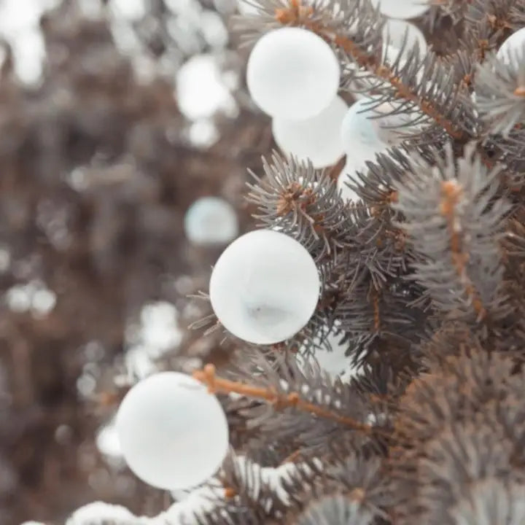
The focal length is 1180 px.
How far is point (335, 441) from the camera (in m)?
0.75
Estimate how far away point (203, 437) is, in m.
0.75
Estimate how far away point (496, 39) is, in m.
0.90
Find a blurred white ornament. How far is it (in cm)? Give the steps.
Location: (171, 430)
Edge pixels: (146, 378), (197, 484)
Size in the image = sqrt((197 - 146)**2 + (484 - 378)**2) = 118 px
Physical size ~ 7.5 cm
Depth = focal length * physical size / size in the image = 1180 * 7.5 / 118 = 75.0 cm
